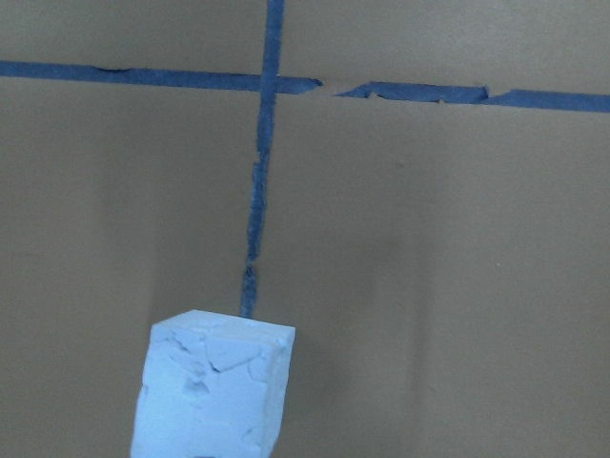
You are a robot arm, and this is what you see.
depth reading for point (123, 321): 0.271 m
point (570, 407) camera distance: 0.245 m
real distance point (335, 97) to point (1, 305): 0.247 m
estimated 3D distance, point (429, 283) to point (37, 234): 0.244 m
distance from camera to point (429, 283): 0.255 m
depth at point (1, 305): 0.279 m
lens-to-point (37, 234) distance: 0.278 m
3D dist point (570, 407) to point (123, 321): 0.265 m
